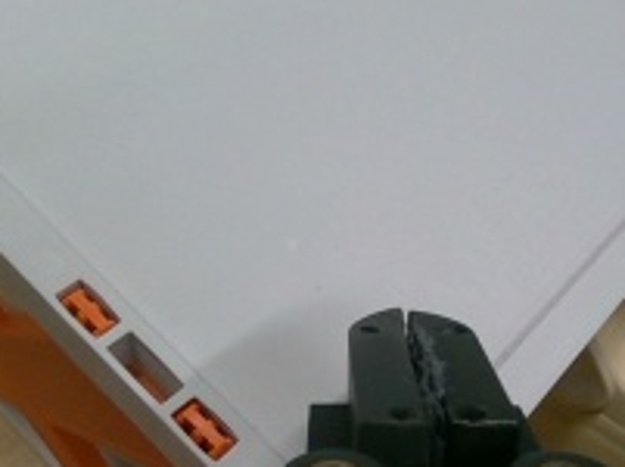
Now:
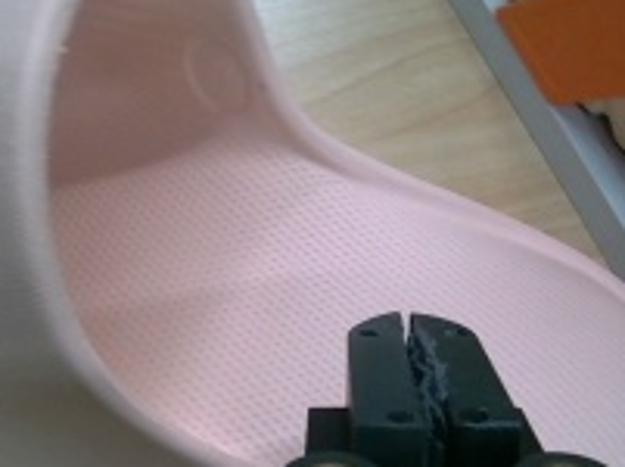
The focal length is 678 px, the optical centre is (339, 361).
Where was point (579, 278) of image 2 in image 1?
out of view
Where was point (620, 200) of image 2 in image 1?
hidden
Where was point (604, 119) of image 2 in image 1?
hidden
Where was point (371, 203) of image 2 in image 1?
out of view
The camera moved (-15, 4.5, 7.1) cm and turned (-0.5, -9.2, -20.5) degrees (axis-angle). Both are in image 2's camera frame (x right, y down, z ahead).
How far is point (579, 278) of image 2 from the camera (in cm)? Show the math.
Match in image 1: out of view, so can't triangulate
Depth by eye: about 16.1 cm
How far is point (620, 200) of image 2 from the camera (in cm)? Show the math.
Match in image 1: hidden, so can't triangulate
Depth by eye: about 19.4 cm
